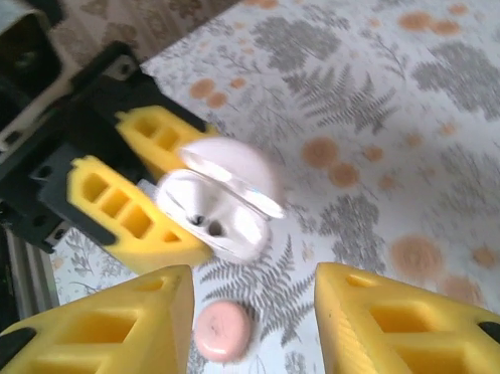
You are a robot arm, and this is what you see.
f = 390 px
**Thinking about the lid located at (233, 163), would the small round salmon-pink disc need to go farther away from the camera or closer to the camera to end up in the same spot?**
closer

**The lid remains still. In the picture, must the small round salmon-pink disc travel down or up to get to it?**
up

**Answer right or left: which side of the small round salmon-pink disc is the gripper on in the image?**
right

